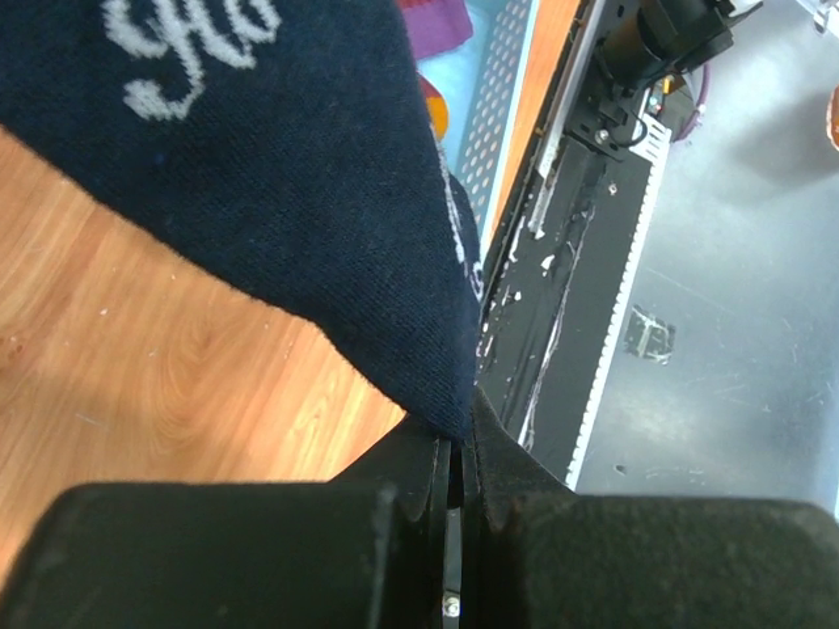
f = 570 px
Prompt: What's the along-axis gap between the gripper tips and the light blue basket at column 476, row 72 (millimetres)?
Response: 404

Prompt: Looking at the image, how far left or right of the fingertips is the sock at column 228, row 112 (millimetres)? Positive means right.
Response: -26

Prompt: Give the horizontal offset in the image from the fingertips to the light blue basket. Use millimetres. Count right as positive.
Response: 10

